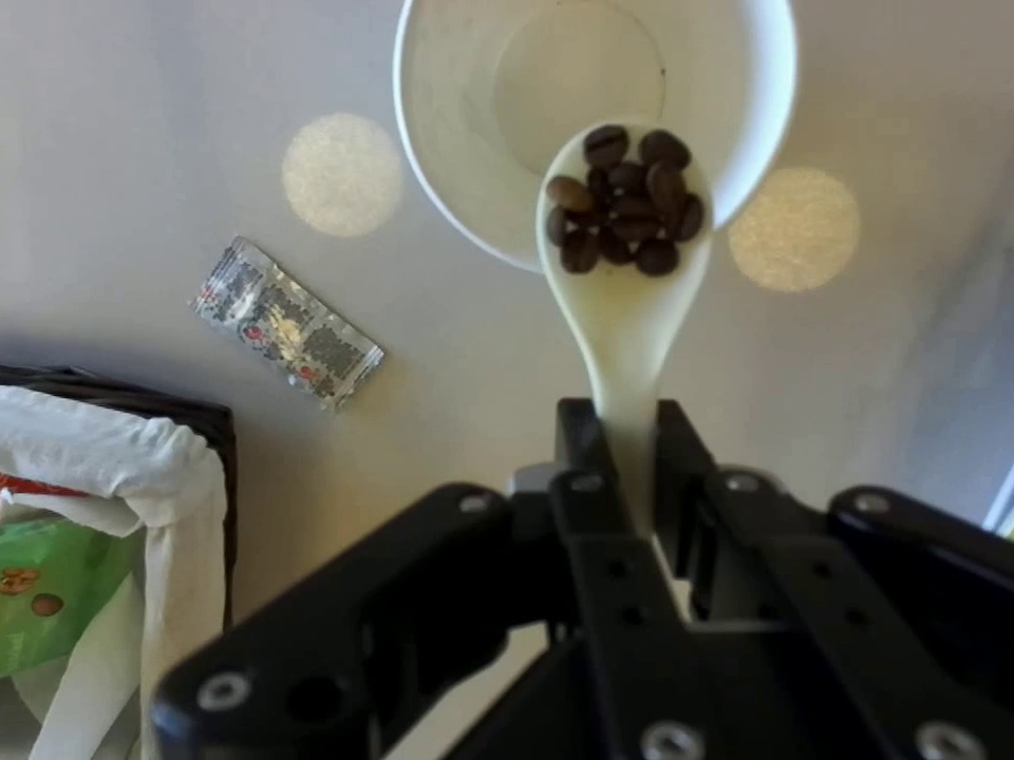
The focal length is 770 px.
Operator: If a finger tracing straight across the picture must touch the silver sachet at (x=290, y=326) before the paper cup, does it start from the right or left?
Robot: left
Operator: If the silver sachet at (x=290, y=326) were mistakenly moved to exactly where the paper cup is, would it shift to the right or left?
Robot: right
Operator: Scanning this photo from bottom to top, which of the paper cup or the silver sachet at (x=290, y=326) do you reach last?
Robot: the paper cup
